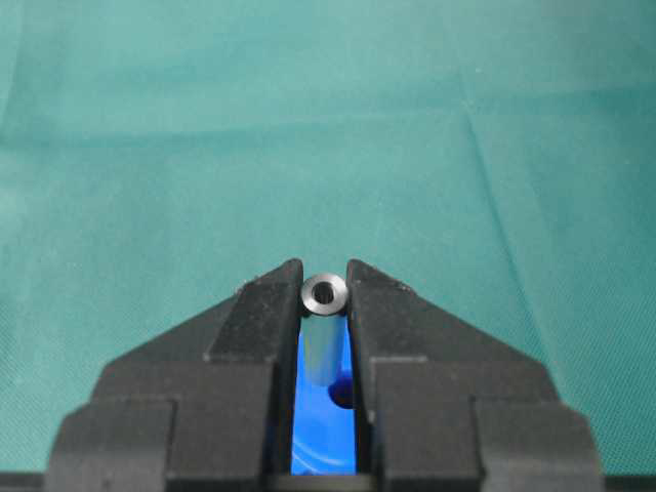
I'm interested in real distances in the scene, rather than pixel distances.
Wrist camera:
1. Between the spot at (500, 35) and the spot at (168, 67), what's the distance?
0.18 m
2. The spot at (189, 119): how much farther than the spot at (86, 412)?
0.26 m
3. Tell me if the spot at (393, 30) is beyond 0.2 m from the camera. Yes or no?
yes
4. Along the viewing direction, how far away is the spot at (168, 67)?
0.36 m
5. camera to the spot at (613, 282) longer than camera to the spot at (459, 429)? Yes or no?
yes
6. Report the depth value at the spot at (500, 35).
0.37 m
